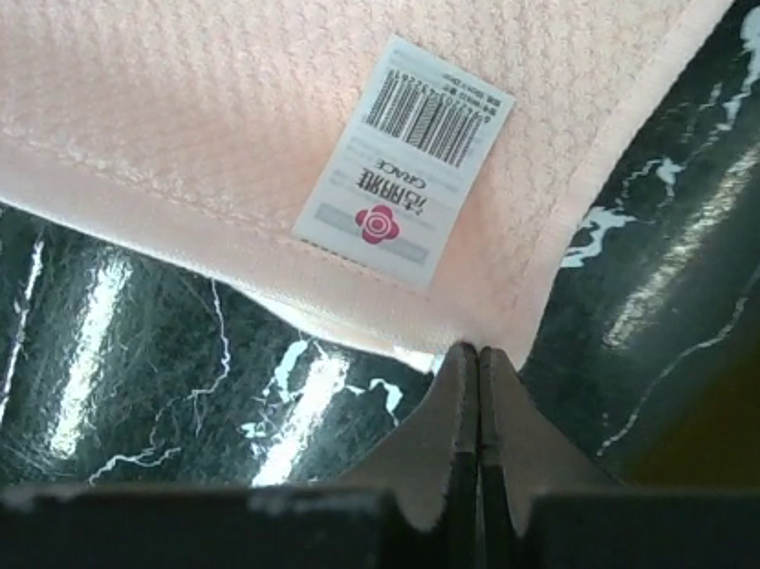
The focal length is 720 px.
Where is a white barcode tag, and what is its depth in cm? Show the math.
Position in the image: (396, 180)
Opposite edges: (358, 261), (455, 68)
Span in pixels = √((455 − 358)² + (261 − 68)²) = 216 px
Real span ≈ 4.9 cm
Depth = focal length × real span / span in pixels = 720 × 4.9 / 216 = 16.3 cm
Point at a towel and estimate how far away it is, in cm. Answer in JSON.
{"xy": [147, 13], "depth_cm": 15.6}
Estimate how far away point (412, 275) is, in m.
0.166
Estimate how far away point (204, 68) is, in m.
0.160
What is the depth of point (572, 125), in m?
0.164
